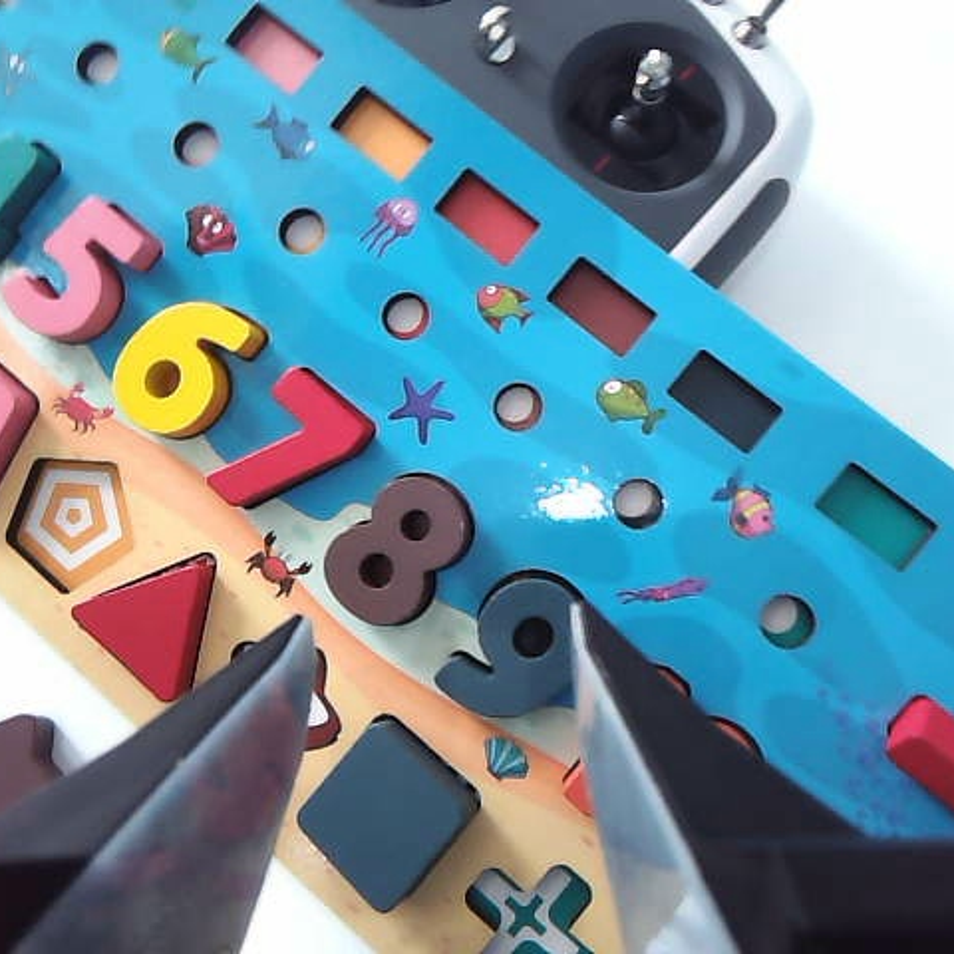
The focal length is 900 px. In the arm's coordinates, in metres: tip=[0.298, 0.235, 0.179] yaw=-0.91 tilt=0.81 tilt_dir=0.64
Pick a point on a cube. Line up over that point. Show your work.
Cube: pixel (388, 811)
Spot straight below the gripper: (428, 712)
Offset right in the picture ≈ -0.007 m
Offset up in the picture ≈ -0.024 m
Picture right, in the arm's axes = (cos(yaw), sin(yaw)) = (cos(-0.91), sin(-0.91)) = (0.614, -0.790)
Picture up, in the arm's axes = (-sin(yaw), cos(yaw)) = (0.790, 0.614)
Move = offset right × picture right + offset up × picture up = -0.007 × (0.614, -0.790) + (-0.024) × (0.790, 0.614) = (-0.023, -0.009) m
Target = tip + move = (0.298, 0.235) + (-0.023, -0.009) = (0.275, 0.226) m
Length of the move = √((-0.023)² + (-0.009)²) = 0.025 m
Lined up before the move (within 0.02 m)? 0.025 ≥ 0.02, so no
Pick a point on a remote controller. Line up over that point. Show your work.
Remote controller: pixel (642, 110)
Spot straight below the gripper: (428, 712)
Offset right in the picture ≈ 0.046 m
Offset up in the picture ≈ 0.165 m
Picture right, in the arm's axes = (cos(yaw), sin(yaw)) = (cos(-0.91), sin(-0.91)) = (0.614, -0.790)
Picture up, in the arm's axes = (-sin(yaw), cos(yaw)) = (0.790, 0.614)
Move = offset right × picture right + offset up × picture up = 0.046 × (0.614, -0.790) + 0.165 × (0.790, 0.614) = (0.159, 0.065) m
Target = tip + move = (0.298, 0.235) + (0.159, 0.065) = (0.457, 0.300) m
Length of the move = √(0.159² + 0.065²) = 0.172 m
Lined up before the move (within 0.02 m)? 0.172 ≥ 0.02, so no
